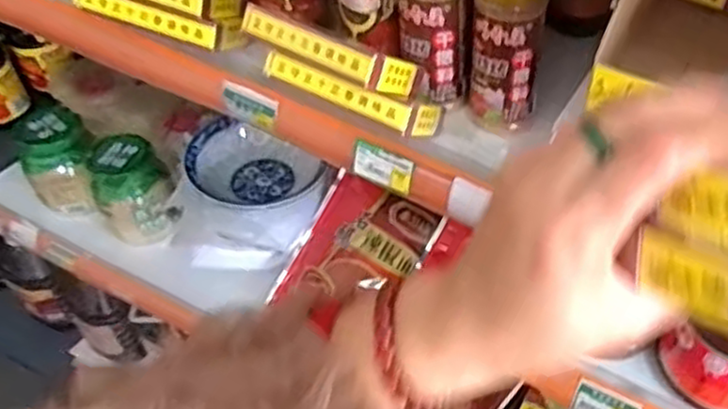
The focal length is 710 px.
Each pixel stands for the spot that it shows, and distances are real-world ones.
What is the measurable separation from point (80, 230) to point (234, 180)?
11.50 inches

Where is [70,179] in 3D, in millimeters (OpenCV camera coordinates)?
(-408, -37, 1145)

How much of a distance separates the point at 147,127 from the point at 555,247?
1.069 meters

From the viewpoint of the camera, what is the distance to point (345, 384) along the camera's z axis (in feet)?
0.907

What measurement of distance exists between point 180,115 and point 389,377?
959mm

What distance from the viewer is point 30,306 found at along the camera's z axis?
1.548m

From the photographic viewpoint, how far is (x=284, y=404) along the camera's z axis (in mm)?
291

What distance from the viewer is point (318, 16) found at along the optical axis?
598 mm

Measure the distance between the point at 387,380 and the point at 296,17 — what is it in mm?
397

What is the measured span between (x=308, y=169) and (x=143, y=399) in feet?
2.401

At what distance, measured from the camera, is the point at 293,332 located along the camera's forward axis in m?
0.300

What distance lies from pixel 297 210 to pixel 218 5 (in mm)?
431

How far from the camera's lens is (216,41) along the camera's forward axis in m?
0.587

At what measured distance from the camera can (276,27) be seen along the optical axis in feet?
1.700

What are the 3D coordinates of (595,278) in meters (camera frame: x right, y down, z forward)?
(0.077, 0.025, 0.225)

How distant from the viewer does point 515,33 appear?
465 millimetres

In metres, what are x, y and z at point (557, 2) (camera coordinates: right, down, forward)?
(0.169, -0.176, 0.595)

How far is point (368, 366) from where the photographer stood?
0.274 meters
